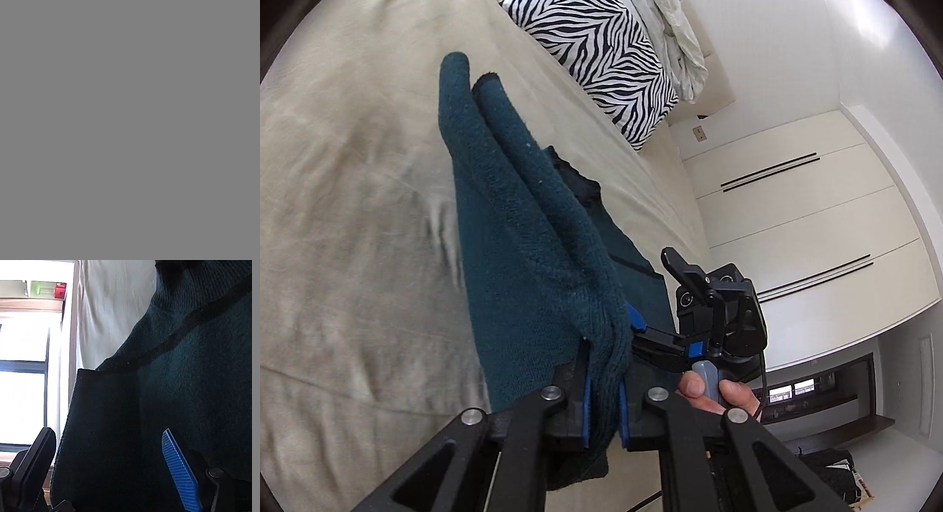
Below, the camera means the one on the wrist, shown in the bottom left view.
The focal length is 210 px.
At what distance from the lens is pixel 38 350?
2742mm

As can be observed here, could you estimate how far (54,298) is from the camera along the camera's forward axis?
2644 millimetres

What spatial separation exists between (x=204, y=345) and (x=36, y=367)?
2.87m

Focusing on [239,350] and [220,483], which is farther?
[239,350]

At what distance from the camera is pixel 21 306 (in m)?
2.48

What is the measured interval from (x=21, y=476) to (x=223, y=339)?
149 mm

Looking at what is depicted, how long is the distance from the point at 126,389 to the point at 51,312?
2803mm

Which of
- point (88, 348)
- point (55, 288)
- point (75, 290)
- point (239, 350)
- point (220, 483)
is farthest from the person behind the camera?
point (55, 288)

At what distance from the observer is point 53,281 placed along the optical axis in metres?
2.16

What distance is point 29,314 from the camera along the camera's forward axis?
2.53 metres

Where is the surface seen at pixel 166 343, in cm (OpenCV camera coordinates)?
(4.2, -4.3, 20.8)

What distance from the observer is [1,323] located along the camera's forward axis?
2.48 meters

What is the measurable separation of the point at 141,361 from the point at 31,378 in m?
2.77

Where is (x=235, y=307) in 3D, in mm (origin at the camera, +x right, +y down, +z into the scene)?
(80, -55, 127)

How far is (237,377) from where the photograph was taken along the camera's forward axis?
0.417 ft

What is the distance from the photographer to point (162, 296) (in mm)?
207

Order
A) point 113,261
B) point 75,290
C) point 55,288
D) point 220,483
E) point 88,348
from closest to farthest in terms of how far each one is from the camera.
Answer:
point 220,483 < point 113,261 < point 88,348 < point 75,290 < point 55,288

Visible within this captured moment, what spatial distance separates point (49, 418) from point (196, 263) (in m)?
2.71

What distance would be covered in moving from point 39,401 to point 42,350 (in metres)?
0.73

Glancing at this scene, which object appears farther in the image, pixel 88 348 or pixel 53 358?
pixel 53 358

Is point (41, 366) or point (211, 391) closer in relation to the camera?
point (211, 391)

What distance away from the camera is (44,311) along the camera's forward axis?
260.8 centimetres

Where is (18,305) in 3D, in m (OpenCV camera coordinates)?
(-1.484, -1.119, 2.455)
